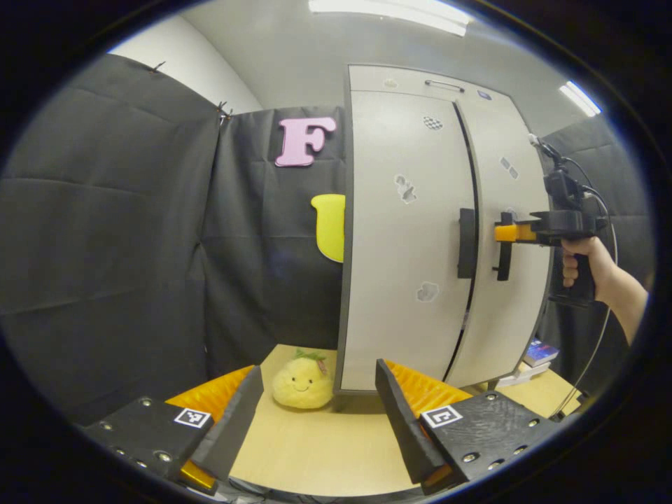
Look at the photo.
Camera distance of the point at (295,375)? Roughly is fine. 0.56 m
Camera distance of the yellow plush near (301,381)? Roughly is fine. 0.54 m
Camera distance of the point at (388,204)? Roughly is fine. 0.43 m
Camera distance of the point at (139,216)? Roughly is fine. 0.55 m
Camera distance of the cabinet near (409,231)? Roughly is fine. 0.43 m
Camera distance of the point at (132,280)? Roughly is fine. 0.52 m
